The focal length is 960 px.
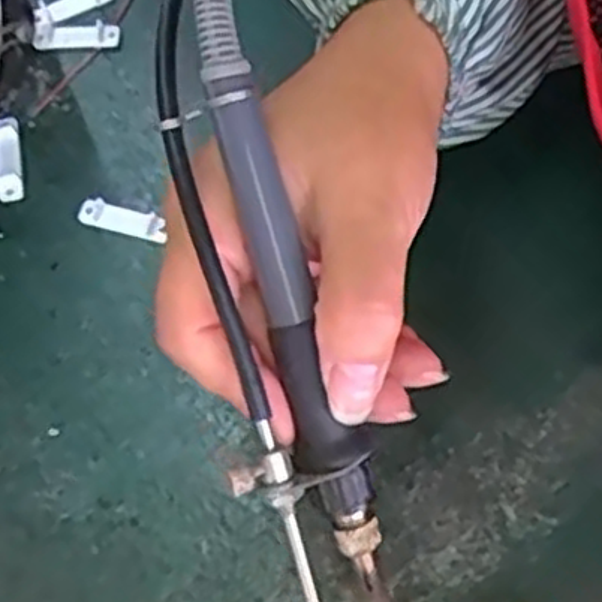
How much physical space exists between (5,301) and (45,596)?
10.9 cm

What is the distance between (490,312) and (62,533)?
0.170m

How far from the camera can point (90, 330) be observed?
1.209ft

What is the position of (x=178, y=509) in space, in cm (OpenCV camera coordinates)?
(-4.2, 7.2, 34.1)

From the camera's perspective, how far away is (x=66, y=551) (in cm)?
34.1

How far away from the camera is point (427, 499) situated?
334 mm

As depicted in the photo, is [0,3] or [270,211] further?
[0,3]

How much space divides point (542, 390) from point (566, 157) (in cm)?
9.1

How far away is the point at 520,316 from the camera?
350 mm

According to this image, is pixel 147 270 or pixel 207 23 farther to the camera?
pixel 147 270

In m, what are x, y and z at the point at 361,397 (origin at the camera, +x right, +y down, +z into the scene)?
(0.015, 0.024, 0.243)

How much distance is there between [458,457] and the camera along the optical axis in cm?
33.7

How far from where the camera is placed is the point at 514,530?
0.329 metres

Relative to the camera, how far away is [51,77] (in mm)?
409

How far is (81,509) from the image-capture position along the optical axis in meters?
0.345

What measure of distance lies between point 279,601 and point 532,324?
0.132 metres

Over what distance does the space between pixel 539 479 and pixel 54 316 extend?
0.189 m

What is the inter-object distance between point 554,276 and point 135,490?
0.171m

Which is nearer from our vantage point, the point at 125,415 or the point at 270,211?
the point at 270,211

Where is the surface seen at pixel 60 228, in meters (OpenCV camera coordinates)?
(-0.094, -0.029, 0.381)

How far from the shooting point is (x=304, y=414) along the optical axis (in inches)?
9.84
